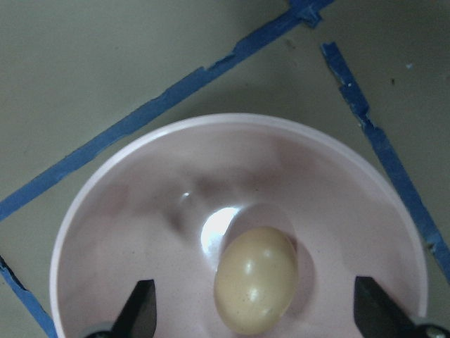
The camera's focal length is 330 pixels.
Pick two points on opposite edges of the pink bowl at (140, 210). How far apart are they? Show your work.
Real size ~ 15.5 cm
Opposite edges: (61, 225), (414, 225)
Size in the image = 414 - 61 = 353 px
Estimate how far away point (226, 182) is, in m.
0.18
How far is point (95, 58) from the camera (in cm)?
17.9
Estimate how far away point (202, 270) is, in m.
0.19
